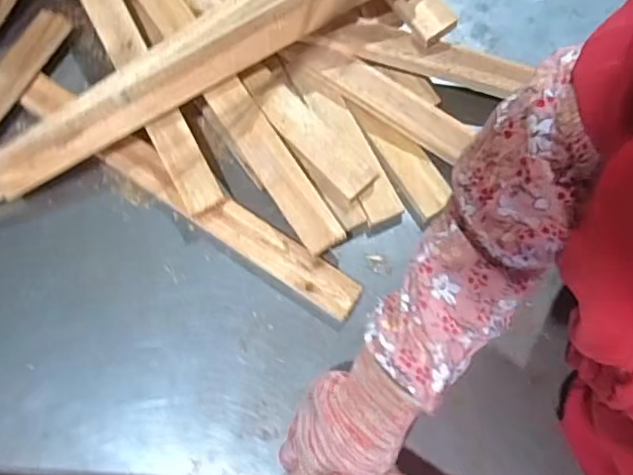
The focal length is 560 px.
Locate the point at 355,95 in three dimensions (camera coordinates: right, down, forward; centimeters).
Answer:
(4.0, -14.9, 60.8)

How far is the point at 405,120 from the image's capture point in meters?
0.602

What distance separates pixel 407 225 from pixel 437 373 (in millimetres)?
210

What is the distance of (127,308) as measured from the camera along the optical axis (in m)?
0.552

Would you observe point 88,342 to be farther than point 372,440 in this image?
Yes

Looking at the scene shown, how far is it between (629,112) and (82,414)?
0.493 m

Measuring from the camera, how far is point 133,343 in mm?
540

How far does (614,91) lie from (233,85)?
1.248 ft

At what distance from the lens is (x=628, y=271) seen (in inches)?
10.53

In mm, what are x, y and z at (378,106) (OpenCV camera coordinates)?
(65, -137, 607)

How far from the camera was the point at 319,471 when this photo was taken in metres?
0.425

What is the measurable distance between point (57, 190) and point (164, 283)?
6.11 inches

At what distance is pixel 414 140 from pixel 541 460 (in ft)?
1.106

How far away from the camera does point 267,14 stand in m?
0.557

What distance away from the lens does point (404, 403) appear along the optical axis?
0.410 metres

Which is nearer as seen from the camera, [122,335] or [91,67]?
[122,335]

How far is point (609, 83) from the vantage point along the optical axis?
0.966ft

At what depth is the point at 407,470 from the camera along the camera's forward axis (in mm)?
503

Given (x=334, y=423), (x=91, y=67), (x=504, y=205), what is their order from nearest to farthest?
(x=504, y=205), (x=334, y=423), (x=91, y=67)

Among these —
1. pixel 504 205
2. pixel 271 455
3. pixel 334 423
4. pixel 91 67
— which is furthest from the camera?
pixel 91 67

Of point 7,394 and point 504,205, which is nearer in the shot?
point 504,205

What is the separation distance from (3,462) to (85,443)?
0.247 ft

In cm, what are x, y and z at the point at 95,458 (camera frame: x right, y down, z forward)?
(-20.2, 20.2, 49.5)
